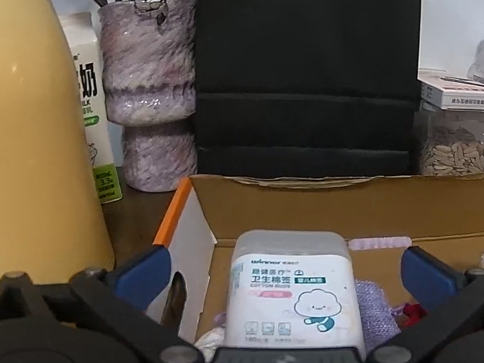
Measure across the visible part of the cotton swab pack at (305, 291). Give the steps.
Real span ≈ 6.2 cm
Endpoints: (230, 286), (358, 296)
Span in the image = √((358 - 230)² + (296 - 286)²) = 128 px
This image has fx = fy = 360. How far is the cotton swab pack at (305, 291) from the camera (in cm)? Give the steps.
Distance = focal length × real span / span in the image = 360 × 6.2 / 128 = 17.4 cm
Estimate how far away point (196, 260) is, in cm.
25.2
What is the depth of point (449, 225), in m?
0.30
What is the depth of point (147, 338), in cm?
6.4
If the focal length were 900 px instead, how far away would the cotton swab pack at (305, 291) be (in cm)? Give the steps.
Distance = focal length × real span / span in the image = 900 × 6.2 / 128 = 43.6 cm
